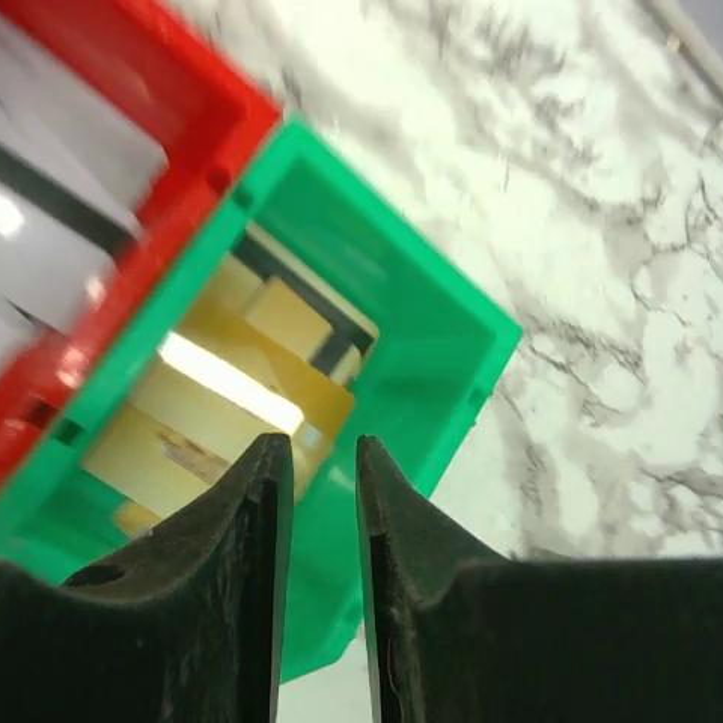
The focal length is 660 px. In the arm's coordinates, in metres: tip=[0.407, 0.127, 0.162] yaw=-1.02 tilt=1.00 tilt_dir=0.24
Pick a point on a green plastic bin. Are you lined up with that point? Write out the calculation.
Green plastic bin: pixel (424, 383)
Spot straight below the gripper: (192, 429)
Error right in the picture ≈ 0.084 m
Error up in the picture ≈ 0.019 m
Picture right, in the arm's axes = (cos(yaw), sin(yaw)) = (cos(-1.02), sin(-1.02)) = (0.523, -0.852)
Picture up, in the arm's axes = (-sin(yaw), cos(yaw)) = (0.852, 0.523)
Move = error right × picture right + error up × picture up = 0.084 × (0.523, -0.852) + 0.019 × (0.852, 0.523) = (0.060, -0.062) m
Goal = tip + move = (0.407, 0.127) + (0.060, -0.062) = (0.467, 0.065) m
Length of the move = √(0.060² + (-0.062)²) = 0.086 m
Lined up (within 0.02 m)? 0.086 ≥ 0.02, so no
